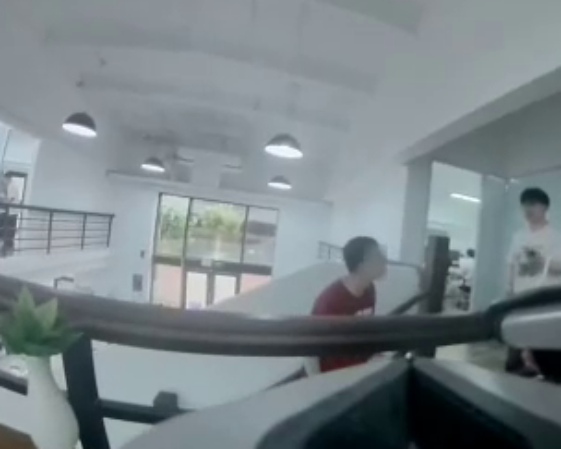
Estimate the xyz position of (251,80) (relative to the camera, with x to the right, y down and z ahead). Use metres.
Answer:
(-0.649, -2.618, 5.063)

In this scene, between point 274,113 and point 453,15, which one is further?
point 274,113

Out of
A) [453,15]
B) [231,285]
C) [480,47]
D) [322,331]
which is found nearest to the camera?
[322,331]

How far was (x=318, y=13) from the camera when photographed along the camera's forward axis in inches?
125.58

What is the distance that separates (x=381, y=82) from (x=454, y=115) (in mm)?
2571

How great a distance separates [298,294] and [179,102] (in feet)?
18.290

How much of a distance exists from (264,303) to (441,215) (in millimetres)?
3370

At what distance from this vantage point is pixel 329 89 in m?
4.776

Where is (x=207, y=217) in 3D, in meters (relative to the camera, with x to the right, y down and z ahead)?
(-1.902, -0.189, 7.688)

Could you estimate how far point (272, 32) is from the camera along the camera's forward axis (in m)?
3.762

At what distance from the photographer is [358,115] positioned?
5.285m

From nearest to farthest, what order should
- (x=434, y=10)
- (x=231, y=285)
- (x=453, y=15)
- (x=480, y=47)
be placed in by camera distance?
(x=480, y=47), (x=453, y=15), (x=434, y=10), (x=231, y=285)

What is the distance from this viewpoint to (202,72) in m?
5.133

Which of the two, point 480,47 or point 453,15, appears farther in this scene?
point 453,15

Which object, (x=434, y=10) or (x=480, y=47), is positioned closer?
(x=480, y=47)

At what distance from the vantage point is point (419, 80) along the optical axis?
2761mm

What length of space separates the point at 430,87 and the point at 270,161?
5065 millimetres

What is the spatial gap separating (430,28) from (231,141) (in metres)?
5.556

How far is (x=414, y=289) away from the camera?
2.487 metres

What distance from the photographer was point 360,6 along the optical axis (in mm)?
2883

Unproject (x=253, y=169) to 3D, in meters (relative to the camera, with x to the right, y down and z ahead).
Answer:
(-0.697, -1.381, 7.281)

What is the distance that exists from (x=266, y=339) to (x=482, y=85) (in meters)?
2.289

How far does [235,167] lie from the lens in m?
7.183
